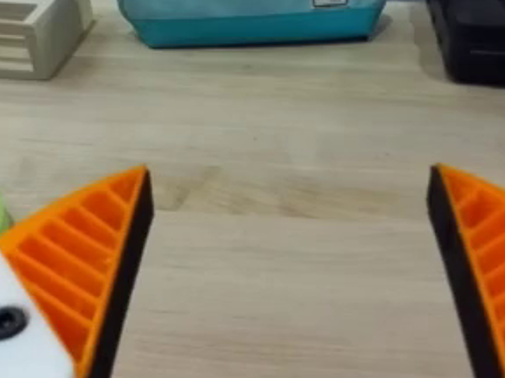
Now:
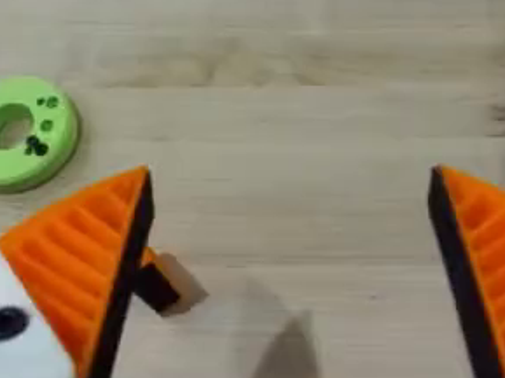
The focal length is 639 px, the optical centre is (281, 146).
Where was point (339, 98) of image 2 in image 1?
[333, 233]
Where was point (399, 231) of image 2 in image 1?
out of view
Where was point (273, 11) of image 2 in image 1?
[261, 145]
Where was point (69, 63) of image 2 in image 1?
[17, 177]
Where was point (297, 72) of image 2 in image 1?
[284, 204]
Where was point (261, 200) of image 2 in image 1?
[226, 340]
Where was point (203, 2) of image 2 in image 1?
[184, 133]
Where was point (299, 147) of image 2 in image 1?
[281, 282]
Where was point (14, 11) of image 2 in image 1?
out of view
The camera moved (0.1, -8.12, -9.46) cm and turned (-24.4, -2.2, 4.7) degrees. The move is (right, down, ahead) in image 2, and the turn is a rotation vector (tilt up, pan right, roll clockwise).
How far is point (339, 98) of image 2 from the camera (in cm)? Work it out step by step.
In image 1: (333, 233)
Lens distortion: small
Corrected for the turn = (333, 233) rotated by (24.4, 2.2, -4.7) degrees = (356, -51)
Parallax in y = -51 - 98 = -149 px
Pixels from centre = -51 - 146 = -197 px
Depth = (focal length · move down - pixels from centre · move ahead) / parallax = (639 · (-8.12) - (-197) · (-9.46)) / (-149) = (-5188.68 - 1863.62) / (-149) = -7052.3 / (-149) = 47.3 cm
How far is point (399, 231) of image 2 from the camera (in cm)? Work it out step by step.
In image 1: out of view, so can't triangulate
Depth ≈ 42.2 cm
